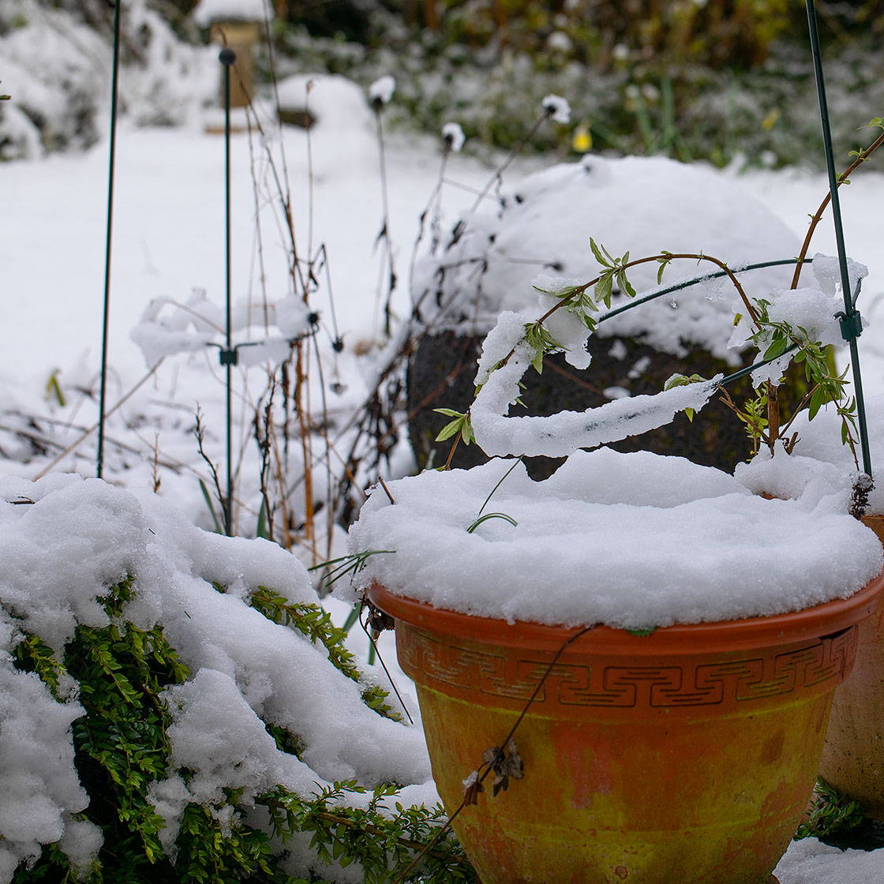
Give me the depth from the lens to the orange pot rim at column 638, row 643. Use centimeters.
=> 114.8 cm
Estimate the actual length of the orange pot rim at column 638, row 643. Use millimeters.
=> 343 mm
